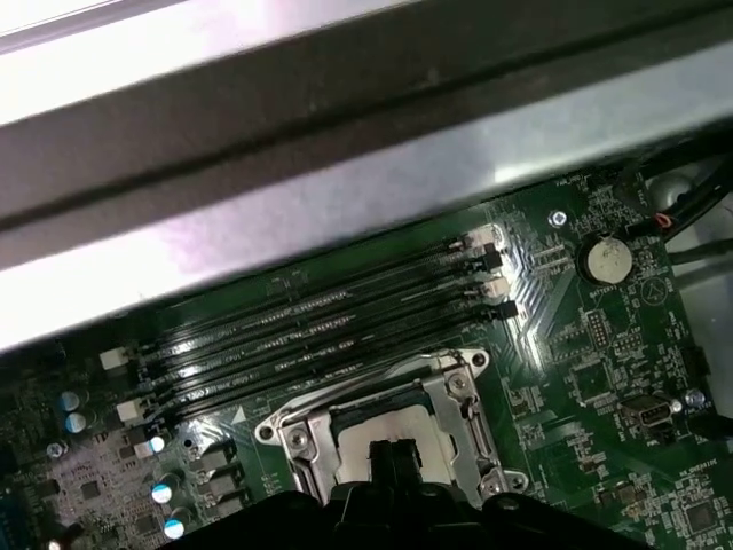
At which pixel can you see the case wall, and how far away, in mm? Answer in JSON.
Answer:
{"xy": [345, 185], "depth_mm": 41}

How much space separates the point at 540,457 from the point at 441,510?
0.375ft

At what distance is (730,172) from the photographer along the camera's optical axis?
0.210m

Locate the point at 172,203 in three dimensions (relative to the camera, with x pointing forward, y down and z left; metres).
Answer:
(0.040, -0.007, 0.017)

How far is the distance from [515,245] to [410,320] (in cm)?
5.6

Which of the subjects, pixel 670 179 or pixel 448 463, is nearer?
pixel 448 463

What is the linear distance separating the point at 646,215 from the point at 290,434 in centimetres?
18.1

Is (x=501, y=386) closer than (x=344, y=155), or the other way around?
(x=344, y=155)

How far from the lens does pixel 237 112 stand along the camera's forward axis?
40mm

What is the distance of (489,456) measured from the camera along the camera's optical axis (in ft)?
0.621

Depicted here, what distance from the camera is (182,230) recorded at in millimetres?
40

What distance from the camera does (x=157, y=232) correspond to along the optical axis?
0.040 metres

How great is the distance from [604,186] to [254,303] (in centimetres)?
15.9

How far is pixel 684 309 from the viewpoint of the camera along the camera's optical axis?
20.1cm

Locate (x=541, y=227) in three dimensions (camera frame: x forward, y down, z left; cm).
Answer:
(19.7, -2.3, -7.6)

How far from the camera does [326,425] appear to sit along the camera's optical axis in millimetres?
185

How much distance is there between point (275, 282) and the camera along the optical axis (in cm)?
18.8
